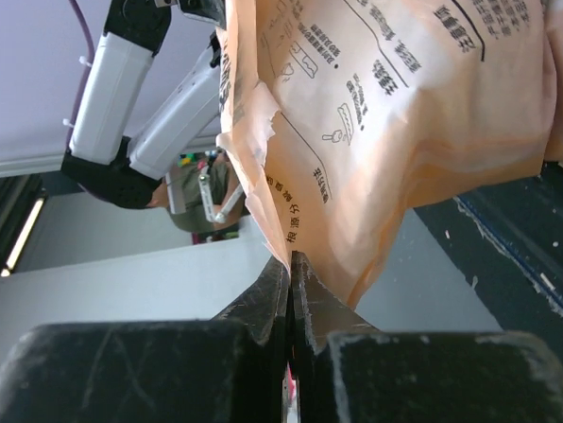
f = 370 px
Would the point at (206, 274) be more than 600cm from the camera in this shot?
1) Yes 2) No
Answer: 2)
Would the point at (486, 308) be more than 60cm from the camera in this shot?
1) No 2) Yes
Answer: 1)
Would the point at (281, 163) be more than 30cm from the camera in this shot?
1) Yes 2) No
Answer: 2)
